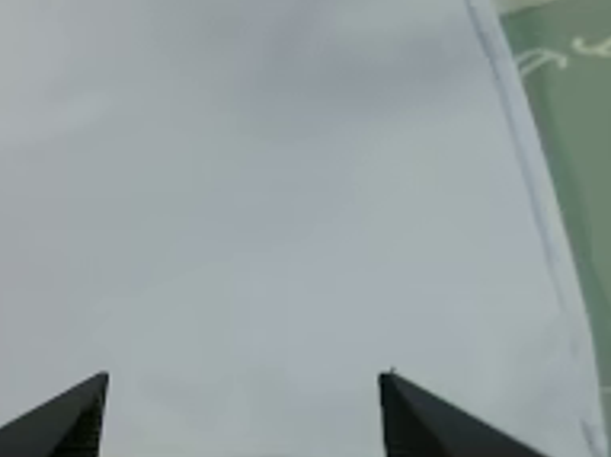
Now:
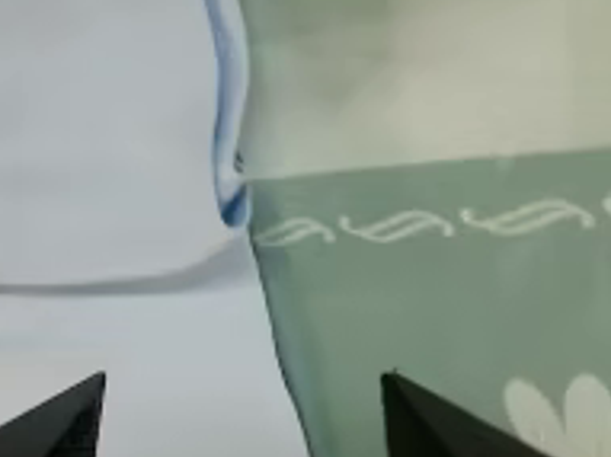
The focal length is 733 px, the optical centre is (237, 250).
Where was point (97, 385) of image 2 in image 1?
on the gripper
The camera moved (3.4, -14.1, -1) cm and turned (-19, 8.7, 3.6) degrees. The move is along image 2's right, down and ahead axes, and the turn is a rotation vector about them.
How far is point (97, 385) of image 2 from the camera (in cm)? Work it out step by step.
Same point in image 1: it moves with the camera, so can't triangulate
Depth by eye ≈ 18.7 cm
